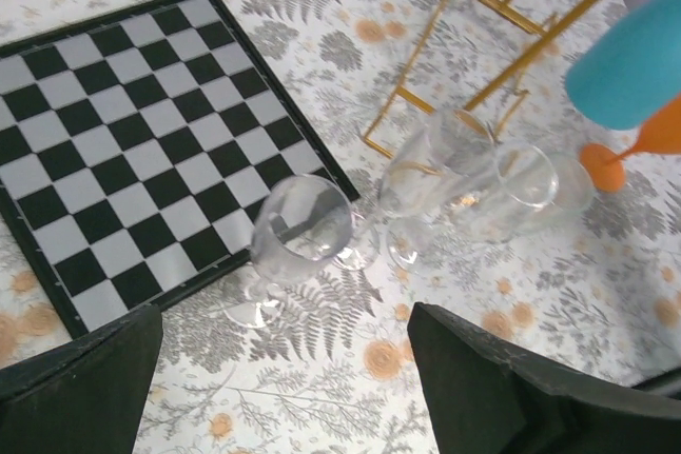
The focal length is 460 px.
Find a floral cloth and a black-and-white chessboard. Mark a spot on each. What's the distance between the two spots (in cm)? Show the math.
Floral cloth: pixel (287, 416), depth ≈ 42.9 cm
Black-and-white chessboard: pixel (132, 129), depth ≈ 45.5 cm
Offset across the image ≈ 32.1 cm
Depth offset = 45.5 − 42.9 = 2.6 cm
Distance = √(offset across the image² + depth offset²) = √(32.1² + 2.6²) = 32.2 cm
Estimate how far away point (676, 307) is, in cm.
58.7
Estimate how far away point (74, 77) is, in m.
0.46
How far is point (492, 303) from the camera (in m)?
0.52
